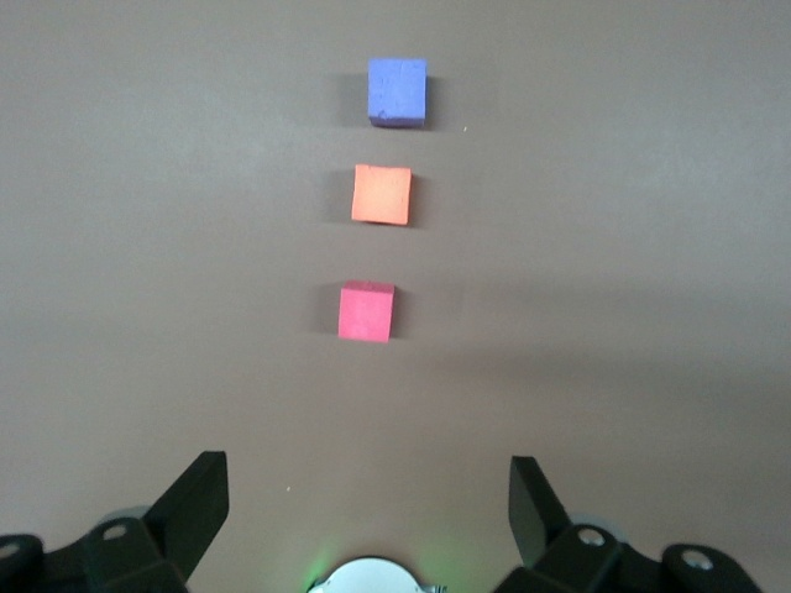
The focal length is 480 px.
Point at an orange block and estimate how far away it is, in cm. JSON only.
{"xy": [380, 200], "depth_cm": 53.1}
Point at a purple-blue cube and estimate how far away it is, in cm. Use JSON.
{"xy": [397, 80], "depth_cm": 50.5}
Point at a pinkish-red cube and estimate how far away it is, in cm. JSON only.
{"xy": [366, 302], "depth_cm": 55.4}
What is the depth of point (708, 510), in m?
0.666
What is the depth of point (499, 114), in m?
0.565
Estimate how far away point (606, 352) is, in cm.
62.2
